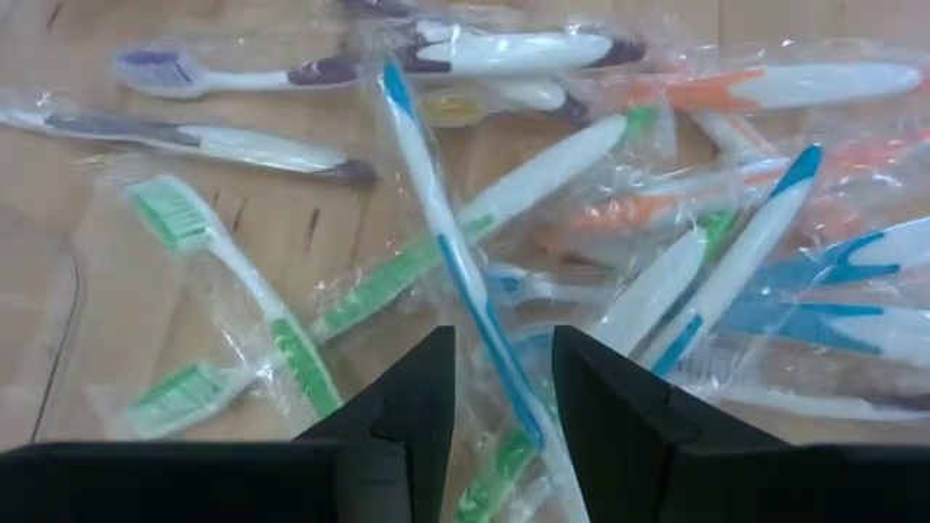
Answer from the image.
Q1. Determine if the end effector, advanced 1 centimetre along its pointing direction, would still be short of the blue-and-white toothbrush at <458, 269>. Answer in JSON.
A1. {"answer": true}

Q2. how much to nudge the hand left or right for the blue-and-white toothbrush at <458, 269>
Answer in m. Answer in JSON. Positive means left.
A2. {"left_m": 0.013}

